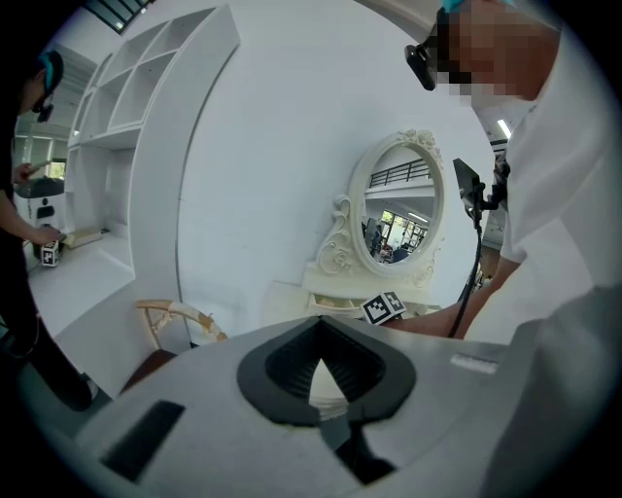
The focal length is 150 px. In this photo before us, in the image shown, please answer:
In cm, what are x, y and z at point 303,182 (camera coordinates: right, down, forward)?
(-4.4, -27.0, 57.0)

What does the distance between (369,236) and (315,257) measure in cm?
28.0

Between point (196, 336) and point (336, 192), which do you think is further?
point (196, 336)

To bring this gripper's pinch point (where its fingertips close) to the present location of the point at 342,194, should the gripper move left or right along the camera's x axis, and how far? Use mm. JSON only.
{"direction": "right", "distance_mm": 112}

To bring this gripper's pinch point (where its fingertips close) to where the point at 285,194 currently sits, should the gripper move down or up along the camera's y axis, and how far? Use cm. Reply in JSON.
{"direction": "up", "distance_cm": 27.6}

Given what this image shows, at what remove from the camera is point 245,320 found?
722 millimetres

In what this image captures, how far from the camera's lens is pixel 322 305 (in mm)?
537

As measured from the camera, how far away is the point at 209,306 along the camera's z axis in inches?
26.65

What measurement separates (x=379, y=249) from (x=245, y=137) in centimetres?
80.4

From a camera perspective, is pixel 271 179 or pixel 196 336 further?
pixel 196 336

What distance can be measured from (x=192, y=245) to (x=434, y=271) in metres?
1.389

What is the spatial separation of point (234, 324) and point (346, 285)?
66.4 cm

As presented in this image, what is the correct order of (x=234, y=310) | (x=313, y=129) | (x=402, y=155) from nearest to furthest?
1. (x=313, y=129)
2. (x=402, y=155)
3. (x=234, y=310)

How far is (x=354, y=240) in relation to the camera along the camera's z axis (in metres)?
0.602

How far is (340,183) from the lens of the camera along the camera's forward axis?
58.5 centimetres

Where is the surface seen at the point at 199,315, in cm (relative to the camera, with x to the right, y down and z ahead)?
(-44.1, 26.1, 45.0)

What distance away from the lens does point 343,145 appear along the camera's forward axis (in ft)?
1.776

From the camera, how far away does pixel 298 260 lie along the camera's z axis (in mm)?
659

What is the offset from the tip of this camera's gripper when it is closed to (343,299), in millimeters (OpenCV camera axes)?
(110, 154, 459)

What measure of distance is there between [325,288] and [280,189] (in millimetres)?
445

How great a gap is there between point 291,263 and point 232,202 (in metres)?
0.369

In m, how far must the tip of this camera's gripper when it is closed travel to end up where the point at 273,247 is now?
0.558

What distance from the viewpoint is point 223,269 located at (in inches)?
24.89

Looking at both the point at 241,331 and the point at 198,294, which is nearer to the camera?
the point at 198,294

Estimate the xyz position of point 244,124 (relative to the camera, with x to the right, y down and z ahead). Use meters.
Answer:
(-0.294, -0.522, 0.471)

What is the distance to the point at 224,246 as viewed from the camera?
606 mm

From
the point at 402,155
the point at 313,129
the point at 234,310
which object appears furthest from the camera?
the point at 234,310
